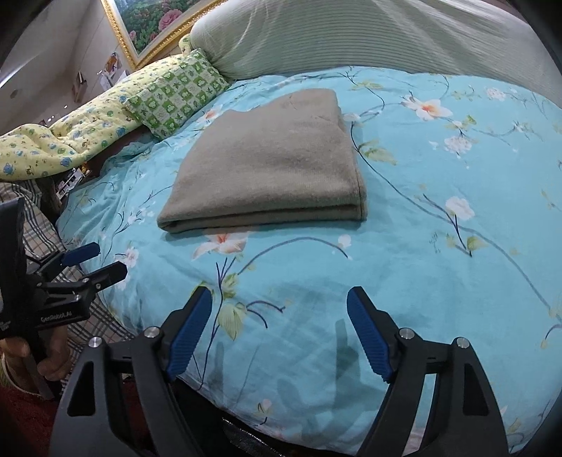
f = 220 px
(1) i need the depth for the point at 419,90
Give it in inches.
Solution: 12.4 in.
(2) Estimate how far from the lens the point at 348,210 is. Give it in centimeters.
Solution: 17.9 cm.
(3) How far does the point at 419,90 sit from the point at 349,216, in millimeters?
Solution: 404 mm.
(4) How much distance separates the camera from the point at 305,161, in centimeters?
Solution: 19.4 cm.
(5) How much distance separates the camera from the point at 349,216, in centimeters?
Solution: 18.2 cm.
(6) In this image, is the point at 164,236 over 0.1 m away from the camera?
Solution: Yes.
